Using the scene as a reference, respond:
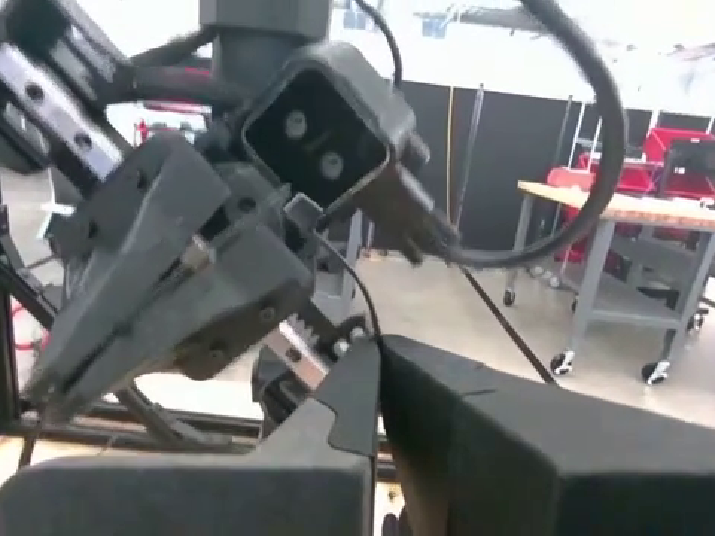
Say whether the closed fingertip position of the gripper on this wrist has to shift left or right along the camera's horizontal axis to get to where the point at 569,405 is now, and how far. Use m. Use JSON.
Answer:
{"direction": "right", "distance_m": 0.021}

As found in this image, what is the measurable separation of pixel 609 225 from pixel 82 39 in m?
3.069

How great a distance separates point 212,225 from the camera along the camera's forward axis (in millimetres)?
158

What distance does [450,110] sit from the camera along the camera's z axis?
4606 mm

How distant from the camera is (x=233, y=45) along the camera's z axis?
0.212 meters

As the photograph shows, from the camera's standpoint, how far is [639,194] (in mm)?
3961

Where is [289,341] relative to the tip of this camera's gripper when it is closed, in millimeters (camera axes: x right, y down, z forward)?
(-29, 8, 65)

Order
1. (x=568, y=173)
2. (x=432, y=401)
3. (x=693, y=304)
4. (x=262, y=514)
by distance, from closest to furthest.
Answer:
1. (x=262, y=514)
2. (x=432, y=401)
3. (x=693, y=304)
4. (x=568, y=173)

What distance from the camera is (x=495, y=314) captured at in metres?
3.709

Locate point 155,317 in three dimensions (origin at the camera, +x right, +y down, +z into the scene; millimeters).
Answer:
(-50, 12, 116)

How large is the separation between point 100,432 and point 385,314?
2950 millimetres

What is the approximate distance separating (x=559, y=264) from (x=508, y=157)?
1149 millimetres

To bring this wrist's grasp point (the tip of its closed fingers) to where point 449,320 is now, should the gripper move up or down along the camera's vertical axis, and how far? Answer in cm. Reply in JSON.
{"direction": "down", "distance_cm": 36.3}

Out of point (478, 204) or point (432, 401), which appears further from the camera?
point (478, 204)

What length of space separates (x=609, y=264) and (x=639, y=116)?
5.810 feet

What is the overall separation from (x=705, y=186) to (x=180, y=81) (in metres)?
4.582

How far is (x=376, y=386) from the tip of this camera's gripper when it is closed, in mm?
31

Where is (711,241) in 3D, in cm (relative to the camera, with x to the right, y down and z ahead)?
(204.9, -15.1, 289.9)

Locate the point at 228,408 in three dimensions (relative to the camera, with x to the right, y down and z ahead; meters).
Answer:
(-0.191, 0.208, 0.697)

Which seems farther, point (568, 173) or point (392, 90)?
point (568, 173)

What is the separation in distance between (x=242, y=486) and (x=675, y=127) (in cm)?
554.7

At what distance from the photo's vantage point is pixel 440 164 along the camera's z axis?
185.39 inches

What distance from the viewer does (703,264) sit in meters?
2.948

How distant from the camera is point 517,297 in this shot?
418.6cm

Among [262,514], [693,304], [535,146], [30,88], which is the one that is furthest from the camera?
[535,146]

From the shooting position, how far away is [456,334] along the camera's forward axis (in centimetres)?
330.5
